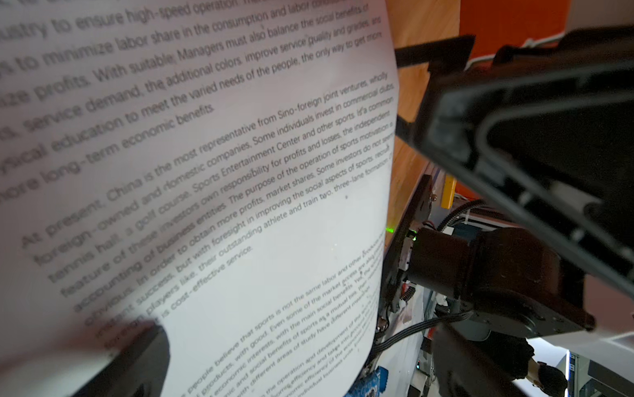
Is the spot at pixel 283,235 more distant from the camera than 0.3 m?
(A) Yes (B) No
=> B
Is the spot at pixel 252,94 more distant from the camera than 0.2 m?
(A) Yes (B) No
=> B
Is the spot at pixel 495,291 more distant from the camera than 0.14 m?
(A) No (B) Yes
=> B
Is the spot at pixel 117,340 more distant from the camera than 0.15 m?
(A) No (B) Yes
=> A
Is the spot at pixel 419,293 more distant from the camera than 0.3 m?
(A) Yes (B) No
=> A
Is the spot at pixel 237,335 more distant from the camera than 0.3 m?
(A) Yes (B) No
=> B
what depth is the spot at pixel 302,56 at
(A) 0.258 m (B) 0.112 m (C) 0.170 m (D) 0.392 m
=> B
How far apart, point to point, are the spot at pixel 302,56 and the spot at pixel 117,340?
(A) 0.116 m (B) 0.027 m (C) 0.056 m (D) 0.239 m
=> A
